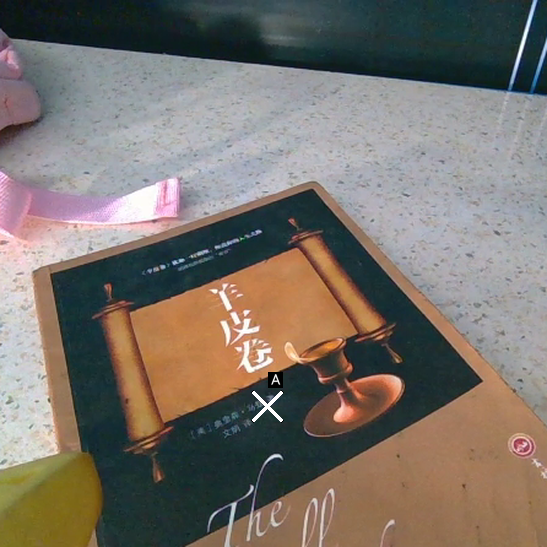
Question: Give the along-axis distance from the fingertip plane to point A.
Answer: 6.9 centimetres

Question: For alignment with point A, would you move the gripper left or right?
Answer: Left

